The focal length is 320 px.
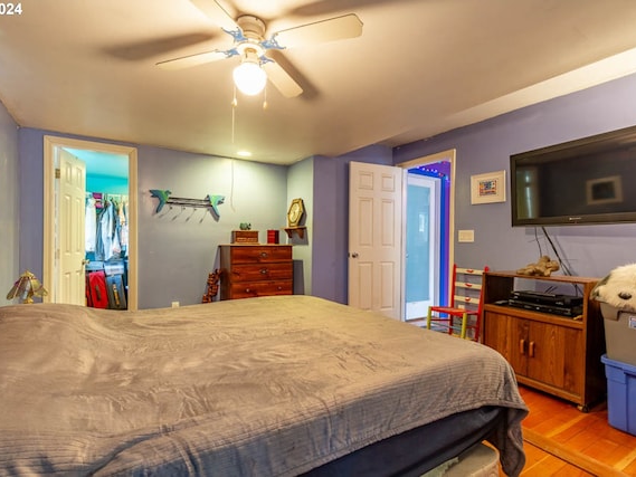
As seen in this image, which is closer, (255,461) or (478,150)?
(255,461)

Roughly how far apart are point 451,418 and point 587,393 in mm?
1707

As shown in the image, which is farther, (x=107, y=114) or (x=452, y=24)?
(x=107, y=114)

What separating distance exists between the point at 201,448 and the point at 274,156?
3528mm

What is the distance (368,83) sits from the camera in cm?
209

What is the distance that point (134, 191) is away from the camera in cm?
347

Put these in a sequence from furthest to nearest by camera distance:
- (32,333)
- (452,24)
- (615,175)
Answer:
(615,175) → (452,24) → (32,333)

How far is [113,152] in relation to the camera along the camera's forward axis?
3.40 metres

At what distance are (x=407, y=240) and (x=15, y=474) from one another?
463 cm

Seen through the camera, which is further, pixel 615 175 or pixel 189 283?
pixel 189 283

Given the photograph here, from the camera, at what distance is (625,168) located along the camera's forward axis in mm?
2090

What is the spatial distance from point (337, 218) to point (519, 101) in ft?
7.15

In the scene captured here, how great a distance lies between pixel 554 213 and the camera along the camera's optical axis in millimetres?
2482

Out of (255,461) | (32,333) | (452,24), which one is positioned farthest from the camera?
(452,24)

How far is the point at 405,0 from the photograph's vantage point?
1373mm

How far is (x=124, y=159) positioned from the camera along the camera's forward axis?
433 centimetres

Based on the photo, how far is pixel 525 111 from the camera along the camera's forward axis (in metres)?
2.91

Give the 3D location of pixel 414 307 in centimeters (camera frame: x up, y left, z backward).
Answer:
(-104, -145, -479)

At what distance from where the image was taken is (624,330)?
1.85 m

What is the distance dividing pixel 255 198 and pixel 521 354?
3226mm

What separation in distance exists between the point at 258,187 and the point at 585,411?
372 cm

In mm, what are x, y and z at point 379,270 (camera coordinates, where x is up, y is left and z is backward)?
(-414, -793, -4108)

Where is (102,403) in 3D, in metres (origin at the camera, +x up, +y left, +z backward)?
(-0.41, 0.53, -0.82)
